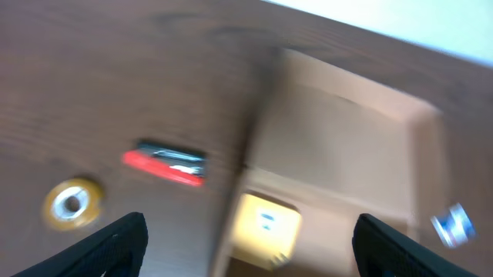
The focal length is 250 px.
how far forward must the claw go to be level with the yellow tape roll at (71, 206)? about 16.2 cm
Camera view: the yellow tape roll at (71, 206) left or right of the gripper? left
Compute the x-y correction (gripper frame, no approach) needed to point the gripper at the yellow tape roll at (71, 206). left by 21.5 cm; down by 13.5 cm
